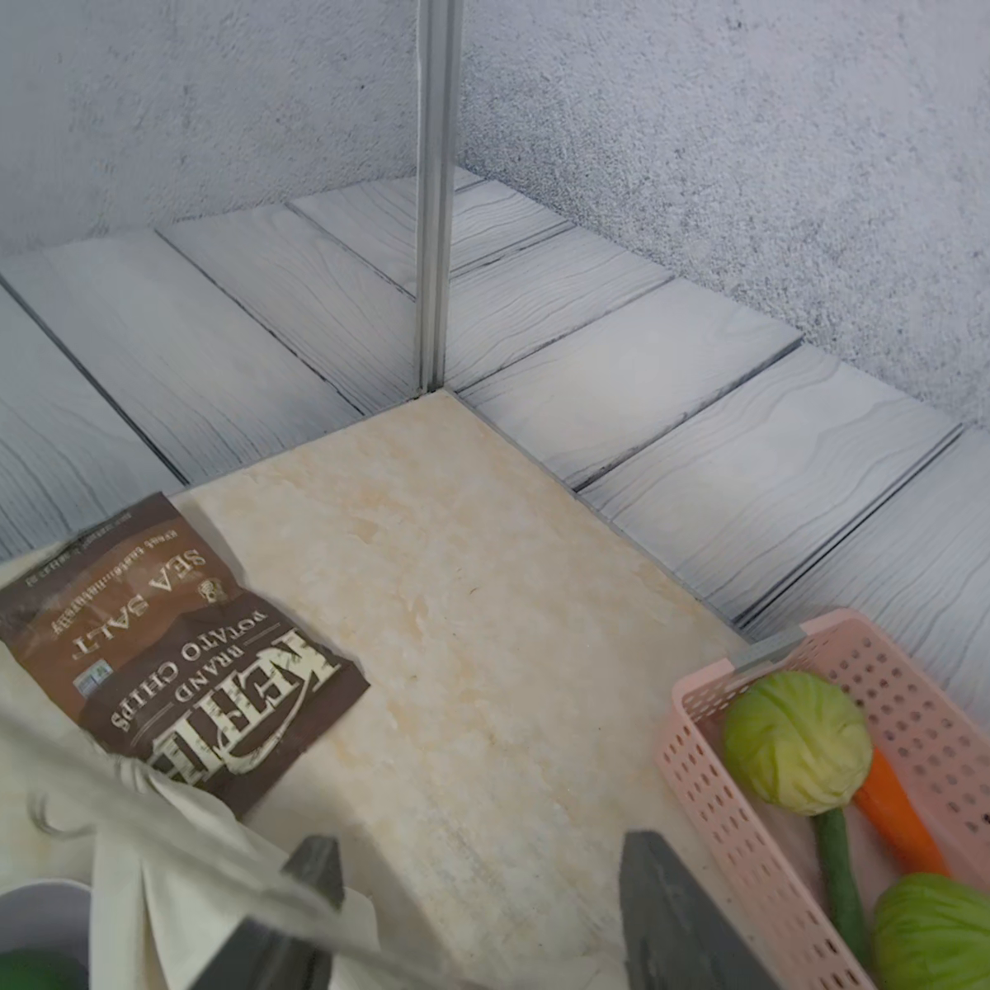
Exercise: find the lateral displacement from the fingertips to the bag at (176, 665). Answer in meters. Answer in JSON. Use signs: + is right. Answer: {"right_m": -0.226}
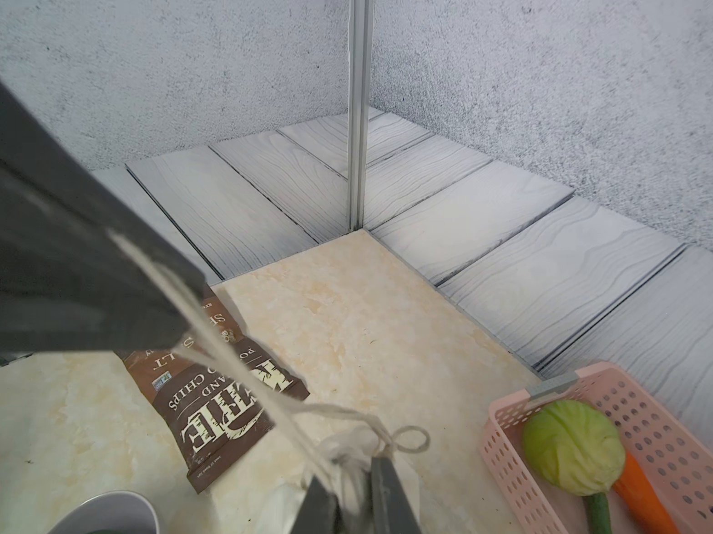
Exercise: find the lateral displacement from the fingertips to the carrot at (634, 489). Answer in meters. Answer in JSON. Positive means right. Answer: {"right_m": 0.314}
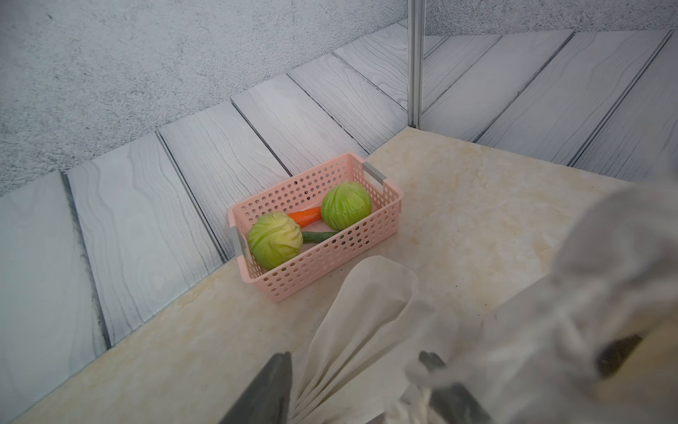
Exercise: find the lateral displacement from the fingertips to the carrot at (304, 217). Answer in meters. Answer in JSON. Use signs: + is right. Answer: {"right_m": -0.085}
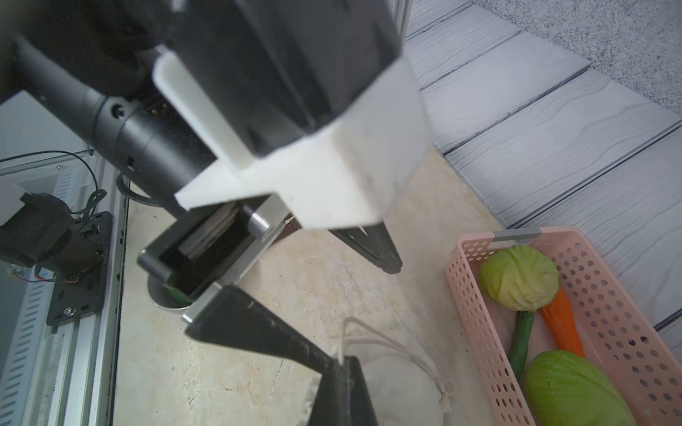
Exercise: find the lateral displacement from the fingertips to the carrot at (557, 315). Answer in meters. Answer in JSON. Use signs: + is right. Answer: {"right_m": 0.325}
